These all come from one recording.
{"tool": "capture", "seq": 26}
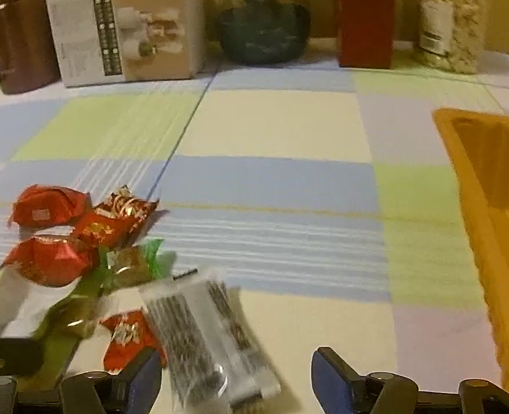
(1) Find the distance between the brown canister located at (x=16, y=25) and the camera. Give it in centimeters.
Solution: 50.8 cm
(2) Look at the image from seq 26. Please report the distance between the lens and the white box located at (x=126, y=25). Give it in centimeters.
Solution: 49.0 cm
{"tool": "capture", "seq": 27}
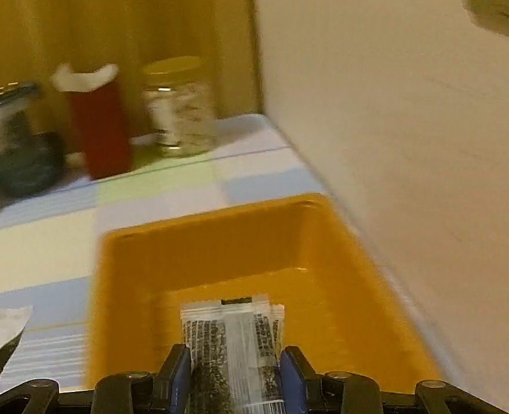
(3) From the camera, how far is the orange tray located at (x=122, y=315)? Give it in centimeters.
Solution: 32.6 cm
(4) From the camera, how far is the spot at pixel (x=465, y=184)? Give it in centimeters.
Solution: 28.1 cm
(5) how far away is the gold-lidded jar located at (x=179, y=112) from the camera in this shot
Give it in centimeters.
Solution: 62.8 cm
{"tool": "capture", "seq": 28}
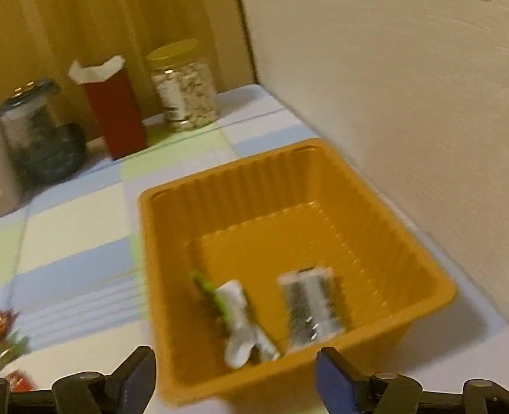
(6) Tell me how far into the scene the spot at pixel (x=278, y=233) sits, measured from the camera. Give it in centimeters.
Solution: 47.1 cm
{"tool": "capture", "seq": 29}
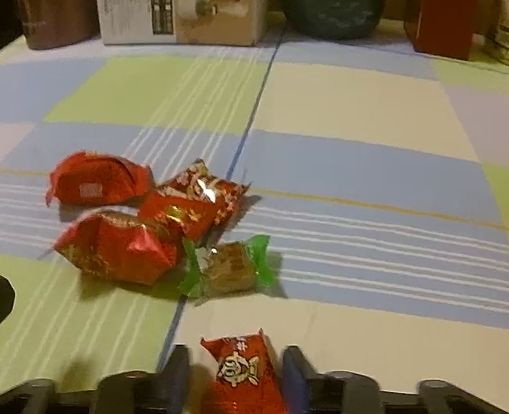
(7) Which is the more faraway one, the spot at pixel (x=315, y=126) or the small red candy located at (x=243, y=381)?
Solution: the spot at pixel (x=315, y=126)
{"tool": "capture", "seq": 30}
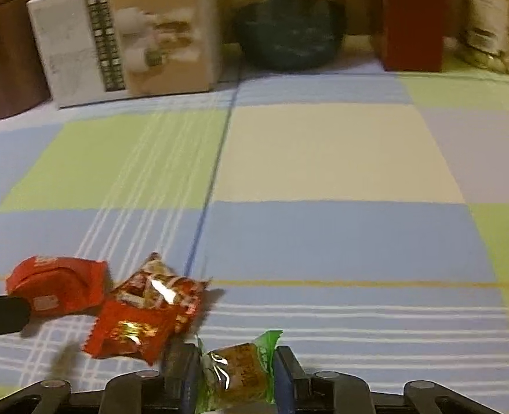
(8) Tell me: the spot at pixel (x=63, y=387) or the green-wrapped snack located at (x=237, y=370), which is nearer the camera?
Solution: the spot at pixel (x=63, y=387)
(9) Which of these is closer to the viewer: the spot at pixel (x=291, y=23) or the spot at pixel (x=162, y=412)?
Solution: the spot at pixel (x=162, y=412)
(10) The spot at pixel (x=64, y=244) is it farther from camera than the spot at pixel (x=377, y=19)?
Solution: no
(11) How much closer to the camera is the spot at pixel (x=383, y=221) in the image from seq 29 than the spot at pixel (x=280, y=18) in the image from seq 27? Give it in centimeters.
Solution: 34.7 cm
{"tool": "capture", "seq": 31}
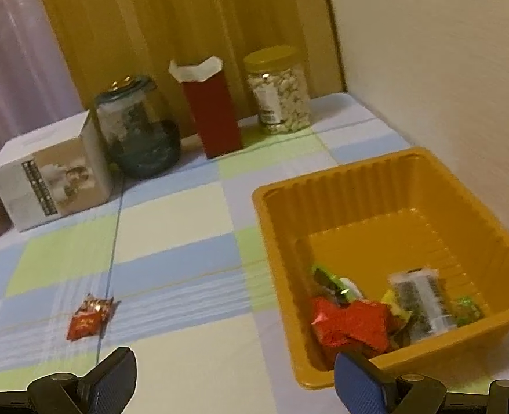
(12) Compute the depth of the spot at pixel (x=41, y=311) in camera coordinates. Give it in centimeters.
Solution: 51.3 cm
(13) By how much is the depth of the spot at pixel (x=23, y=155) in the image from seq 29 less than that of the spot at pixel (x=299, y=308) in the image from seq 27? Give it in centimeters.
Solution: 7.8 cm
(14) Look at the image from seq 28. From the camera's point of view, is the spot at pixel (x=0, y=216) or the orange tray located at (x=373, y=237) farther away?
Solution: the spot at pixel (x=0, y=216)
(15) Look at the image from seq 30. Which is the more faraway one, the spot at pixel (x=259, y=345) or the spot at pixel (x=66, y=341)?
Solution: the spot at pixel (x=66, y=341)
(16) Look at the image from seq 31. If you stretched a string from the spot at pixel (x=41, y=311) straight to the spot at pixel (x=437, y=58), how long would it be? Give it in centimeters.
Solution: 60.1 cm
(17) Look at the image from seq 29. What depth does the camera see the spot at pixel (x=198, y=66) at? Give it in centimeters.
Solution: 42.1 cm
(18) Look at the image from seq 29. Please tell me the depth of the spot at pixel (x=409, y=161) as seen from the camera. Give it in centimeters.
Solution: 28.6 cm
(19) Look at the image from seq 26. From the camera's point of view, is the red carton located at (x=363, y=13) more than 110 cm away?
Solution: no
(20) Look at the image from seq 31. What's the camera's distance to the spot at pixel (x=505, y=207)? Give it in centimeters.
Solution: 43.2 cm
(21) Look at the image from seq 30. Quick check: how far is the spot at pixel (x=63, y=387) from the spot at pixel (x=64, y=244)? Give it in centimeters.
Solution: 21.1 cm
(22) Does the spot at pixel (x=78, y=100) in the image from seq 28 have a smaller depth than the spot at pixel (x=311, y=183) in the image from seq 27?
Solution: no
